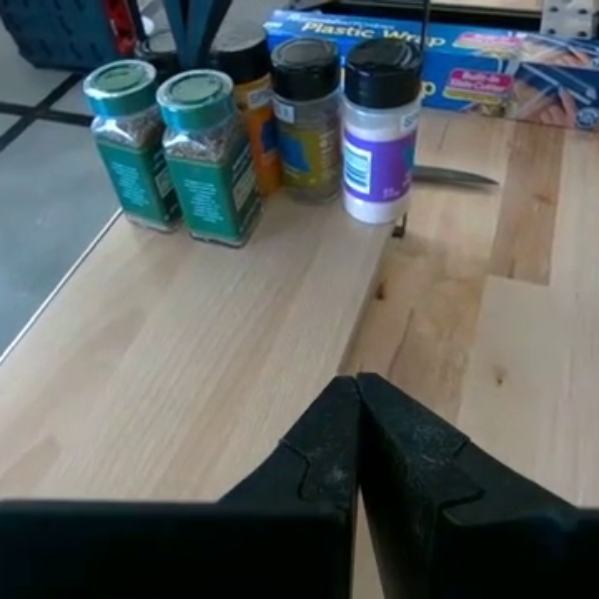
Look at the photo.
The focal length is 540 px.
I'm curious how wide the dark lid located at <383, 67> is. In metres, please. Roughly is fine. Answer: roughly 0.04 m
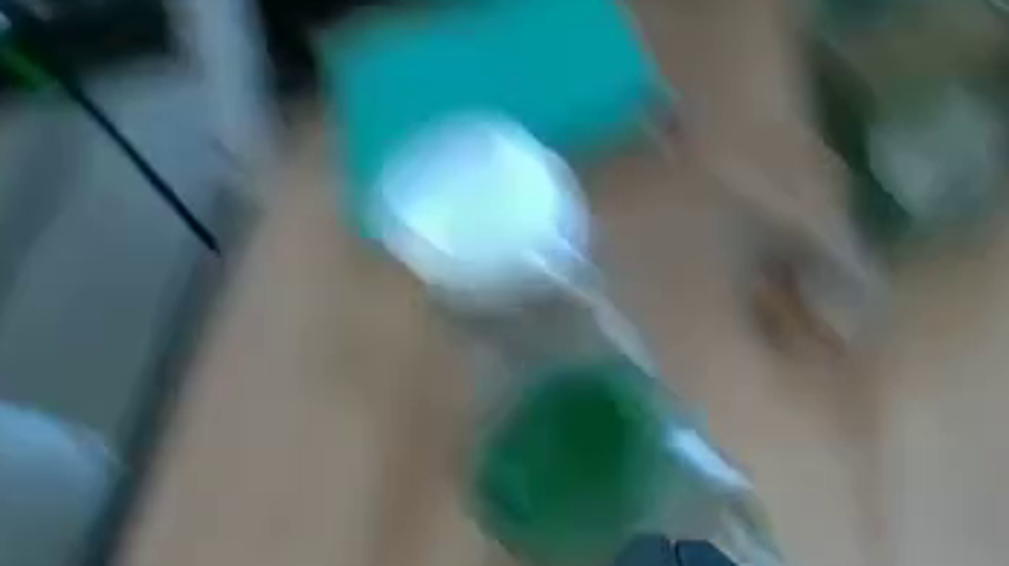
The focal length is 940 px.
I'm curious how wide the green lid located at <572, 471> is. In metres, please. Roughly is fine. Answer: roughly 0.04 m
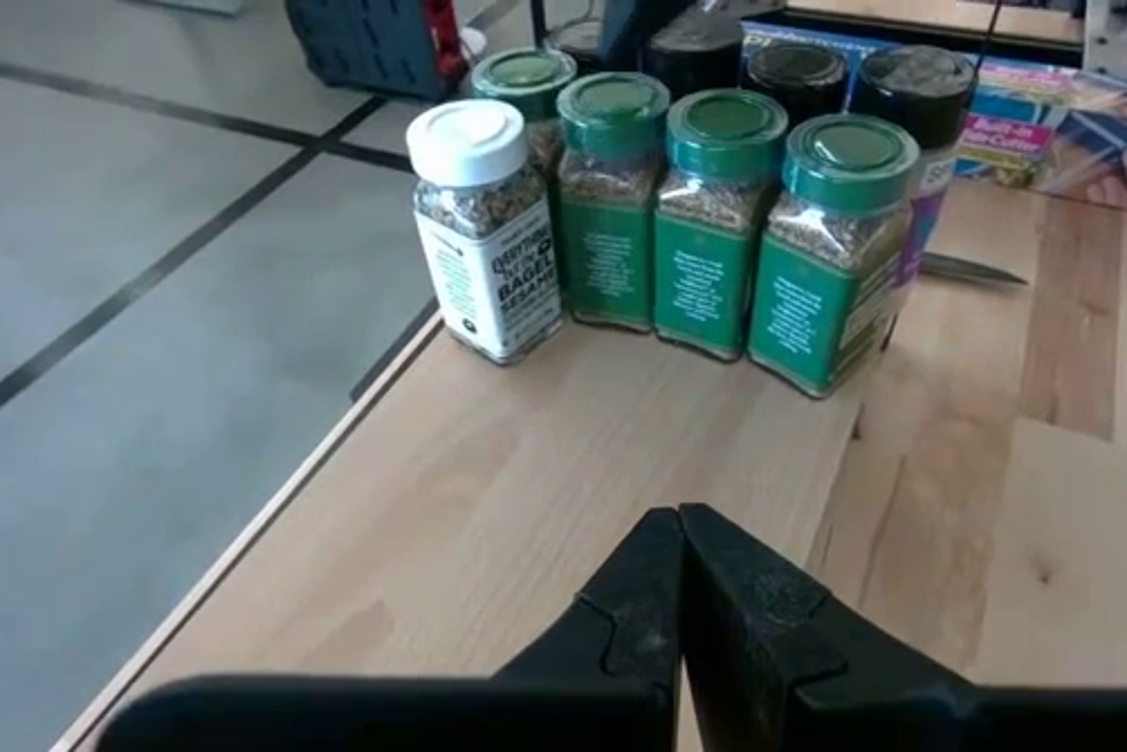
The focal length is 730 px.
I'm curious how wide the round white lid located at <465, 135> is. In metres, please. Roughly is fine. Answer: roughly 0.04 m
